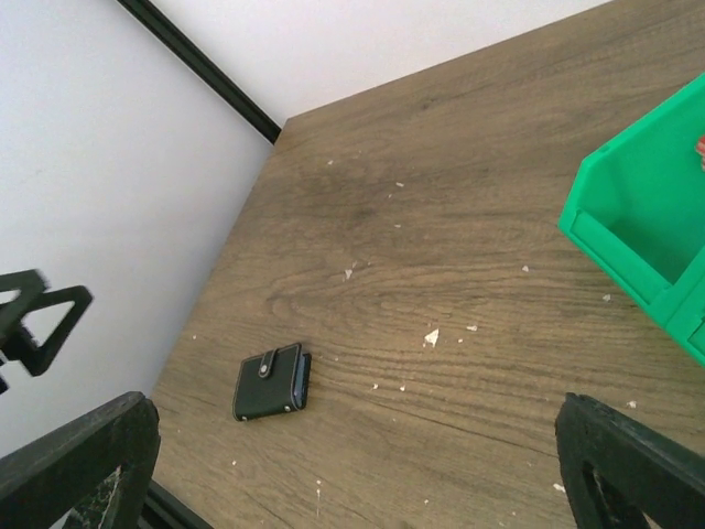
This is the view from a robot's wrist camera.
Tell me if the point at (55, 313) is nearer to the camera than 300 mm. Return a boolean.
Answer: False
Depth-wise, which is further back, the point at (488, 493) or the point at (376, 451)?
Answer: The point at (376, 451)
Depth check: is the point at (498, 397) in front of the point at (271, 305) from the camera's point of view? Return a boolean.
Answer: True
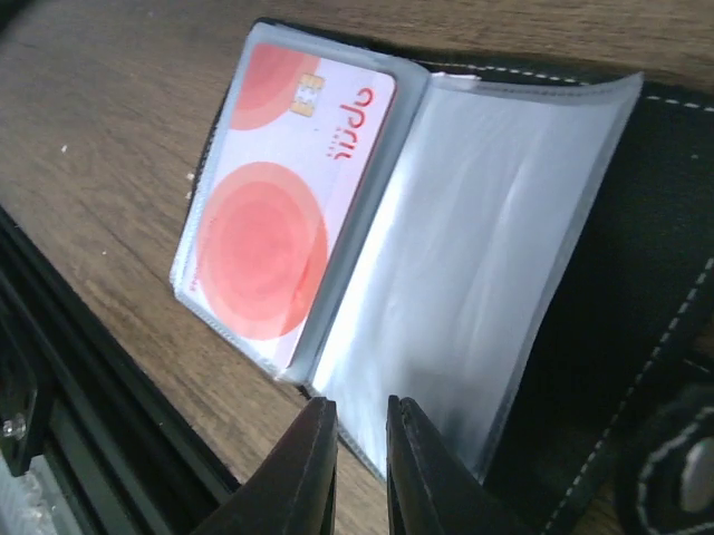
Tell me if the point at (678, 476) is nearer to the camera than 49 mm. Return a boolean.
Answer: False
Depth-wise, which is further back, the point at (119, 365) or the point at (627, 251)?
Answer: The point at (119, 365)
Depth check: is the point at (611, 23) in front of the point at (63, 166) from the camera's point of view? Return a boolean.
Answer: True
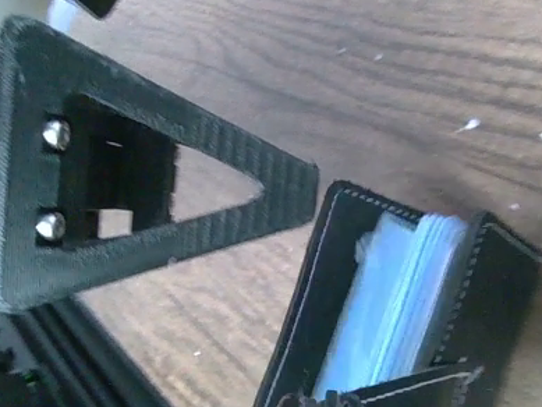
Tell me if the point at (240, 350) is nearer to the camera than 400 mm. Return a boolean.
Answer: True
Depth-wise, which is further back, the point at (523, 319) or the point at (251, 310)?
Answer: The point at (251, 310)
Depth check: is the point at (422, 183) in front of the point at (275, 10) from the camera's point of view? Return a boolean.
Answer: True
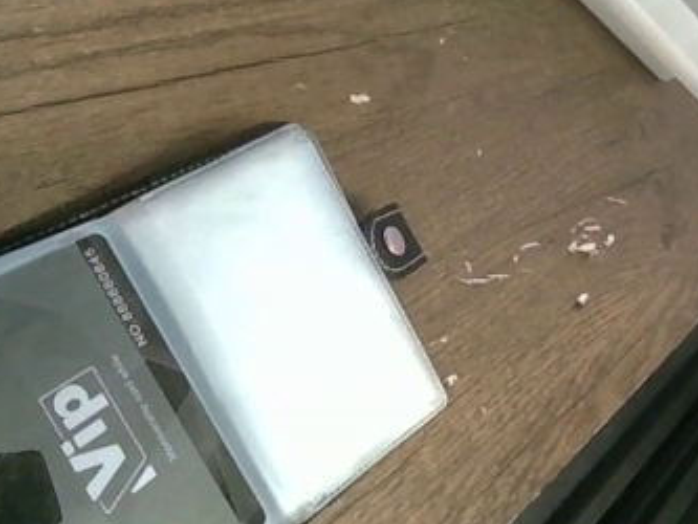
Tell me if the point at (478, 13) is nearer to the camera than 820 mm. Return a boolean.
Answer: True
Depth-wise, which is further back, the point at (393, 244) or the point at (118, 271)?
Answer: The point at (393, 244)
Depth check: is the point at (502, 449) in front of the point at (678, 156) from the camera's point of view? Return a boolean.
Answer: True
